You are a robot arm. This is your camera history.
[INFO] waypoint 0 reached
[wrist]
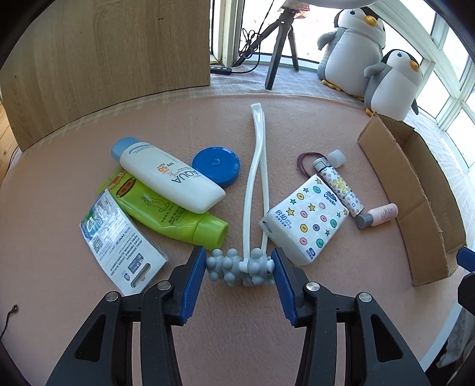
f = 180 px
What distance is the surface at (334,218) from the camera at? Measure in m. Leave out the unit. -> 0.147
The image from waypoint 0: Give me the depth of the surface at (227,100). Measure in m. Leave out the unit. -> 0.264
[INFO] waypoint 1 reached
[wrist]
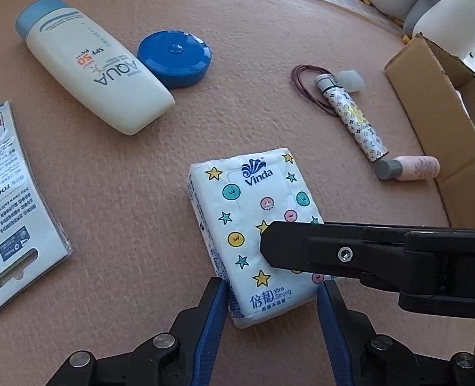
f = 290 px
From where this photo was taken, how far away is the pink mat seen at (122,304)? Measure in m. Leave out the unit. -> 0.116
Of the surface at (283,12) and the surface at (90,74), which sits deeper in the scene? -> surface at (283,12)
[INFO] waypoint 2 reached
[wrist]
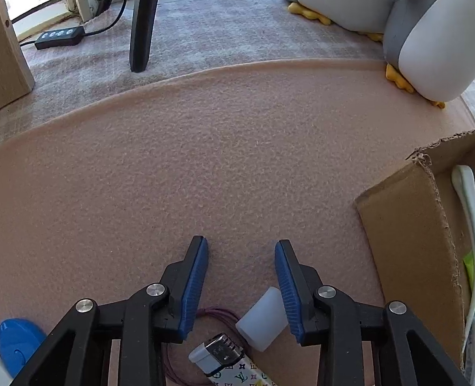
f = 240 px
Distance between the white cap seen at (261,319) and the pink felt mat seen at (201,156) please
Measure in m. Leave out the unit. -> 0.098
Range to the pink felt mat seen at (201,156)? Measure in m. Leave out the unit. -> 0.144
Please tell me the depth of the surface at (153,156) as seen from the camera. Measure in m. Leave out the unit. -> 0.141
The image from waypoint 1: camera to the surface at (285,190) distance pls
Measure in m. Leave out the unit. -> 0.133
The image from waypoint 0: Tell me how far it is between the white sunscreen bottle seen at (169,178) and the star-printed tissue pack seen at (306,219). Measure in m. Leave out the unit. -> 0.117
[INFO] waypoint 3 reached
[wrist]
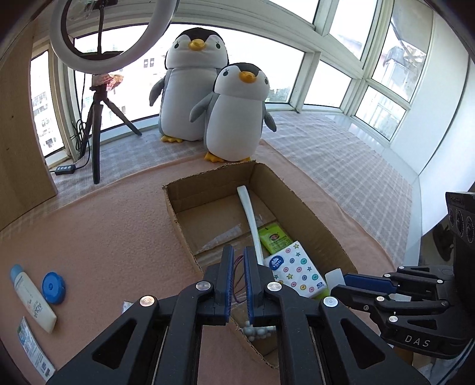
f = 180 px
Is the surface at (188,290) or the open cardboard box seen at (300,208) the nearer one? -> surface at (188,290)
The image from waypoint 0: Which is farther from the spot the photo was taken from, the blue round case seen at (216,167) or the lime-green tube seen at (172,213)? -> blue round case
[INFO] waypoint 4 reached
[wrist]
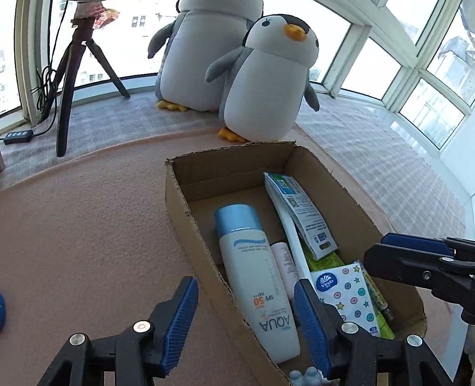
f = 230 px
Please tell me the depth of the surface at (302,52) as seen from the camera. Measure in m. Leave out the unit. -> 0.260
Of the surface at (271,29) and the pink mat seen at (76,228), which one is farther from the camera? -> surface at (271,29)
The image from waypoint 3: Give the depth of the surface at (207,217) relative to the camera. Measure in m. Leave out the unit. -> 0.281
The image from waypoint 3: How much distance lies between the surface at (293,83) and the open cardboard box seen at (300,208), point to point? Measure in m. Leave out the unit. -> 0.728
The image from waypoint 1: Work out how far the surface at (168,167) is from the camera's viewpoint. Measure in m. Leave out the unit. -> 0.151
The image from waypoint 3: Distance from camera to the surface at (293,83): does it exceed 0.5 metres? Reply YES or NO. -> YES.
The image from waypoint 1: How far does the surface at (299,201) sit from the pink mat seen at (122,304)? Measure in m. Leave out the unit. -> 0.095
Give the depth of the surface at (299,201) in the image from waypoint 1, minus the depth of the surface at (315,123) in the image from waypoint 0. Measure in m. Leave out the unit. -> -0.123
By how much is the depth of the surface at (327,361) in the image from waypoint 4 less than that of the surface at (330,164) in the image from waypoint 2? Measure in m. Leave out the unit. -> 0.097
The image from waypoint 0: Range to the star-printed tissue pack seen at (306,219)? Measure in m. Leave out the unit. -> 0.143
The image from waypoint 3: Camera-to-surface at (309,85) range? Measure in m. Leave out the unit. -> 0.674
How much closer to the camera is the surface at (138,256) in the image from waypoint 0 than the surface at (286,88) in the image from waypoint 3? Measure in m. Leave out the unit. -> 0.563
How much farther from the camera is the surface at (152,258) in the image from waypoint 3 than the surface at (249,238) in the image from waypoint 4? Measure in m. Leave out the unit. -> 0.032
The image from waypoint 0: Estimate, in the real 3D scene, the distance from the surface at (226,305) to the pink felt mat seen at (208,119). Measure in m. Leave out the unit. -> 0.229
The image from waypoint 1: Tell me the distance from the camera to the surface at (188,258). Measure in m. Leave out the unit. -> 0.135
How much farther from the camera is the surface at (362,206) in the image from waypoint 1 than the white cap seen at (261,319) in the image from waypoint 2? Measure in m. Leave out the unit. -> 0.077
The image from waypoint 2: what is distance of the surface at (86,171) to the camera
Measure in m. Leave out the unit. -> 0.132
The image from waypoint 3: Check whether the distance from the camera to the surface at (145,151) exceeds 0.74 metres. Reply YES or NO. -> NO.
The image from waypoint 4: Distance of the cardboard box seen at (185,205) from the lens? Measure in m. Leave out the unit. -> 0.163
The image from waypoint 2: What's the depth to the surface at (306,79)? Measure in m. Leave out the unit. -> 0.180
